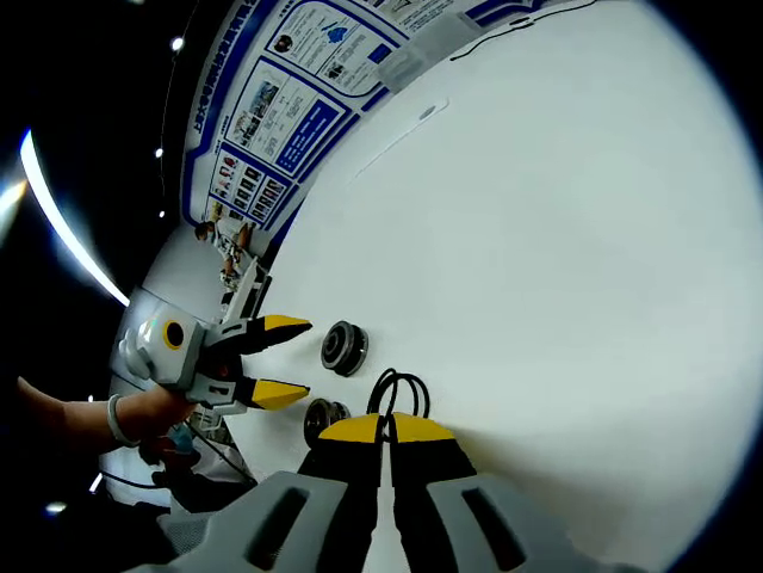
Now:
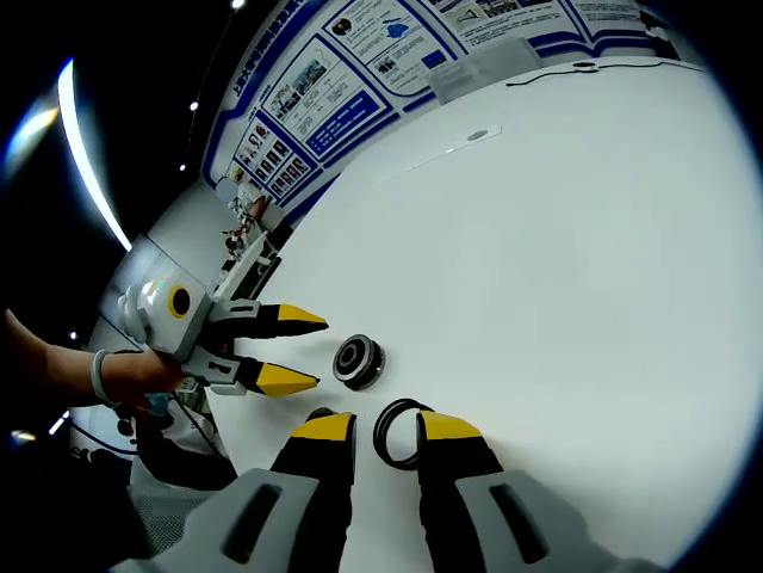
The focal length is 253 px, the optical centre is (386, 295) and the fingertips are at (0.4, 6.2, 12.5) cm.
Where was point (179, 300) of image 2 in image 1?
[173, 333]
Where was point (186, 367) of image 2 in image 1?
[190, 394]
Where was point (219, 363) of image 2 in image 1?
[218, 386]
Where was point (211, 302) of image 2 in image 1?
[204, 330]
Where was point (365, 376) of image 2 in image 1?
[349, 360]
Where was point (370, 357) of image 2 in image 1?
[351, 340]
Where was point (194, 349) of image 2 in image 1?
[195, 376]
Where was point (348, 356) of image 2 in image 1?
[331, 344]
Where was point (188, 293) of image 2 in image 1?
[181, 325]
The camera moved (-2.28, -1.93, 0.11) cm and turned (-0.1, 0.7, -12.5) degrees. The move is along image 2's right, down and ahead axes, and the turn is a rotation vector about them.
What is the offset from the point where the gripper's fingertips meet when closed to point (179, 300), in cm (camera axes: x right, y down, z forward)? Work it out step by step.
Same point in image 1: (173, 333)
Lens distortion: too large to triangulate
Estimated depth ≈ 16.1 cm
Right of the camera ≈ -17.5 cm
Down from the camera ≈ 0.4 cm
From the fingertips = (right, down, depth) - fingertips = (-17.5, 0.4, 16.1) - (0.4, 6.2, 12.5) = (-17.9, -5.8, 3.6) cm
Between the fingers? no
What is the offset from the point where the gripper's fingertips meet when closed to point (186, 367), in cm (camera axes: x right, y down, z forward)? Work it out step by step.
Same point in image 1: (190, 394)
Lens distortion: too large to triangulate
Estimated depth ≈ 16.7 cm
Right of the camera ≈ -17.8 cm
Down from the camera ≈ 6.4 cm
From the fingertips = (right, down, depth) - fingertips = (-17.8, 6.4, 16.7) - (0.4, 6.2, 12.5) = (-18.2, 0.2, 4.2) cm
Between the fingers? no
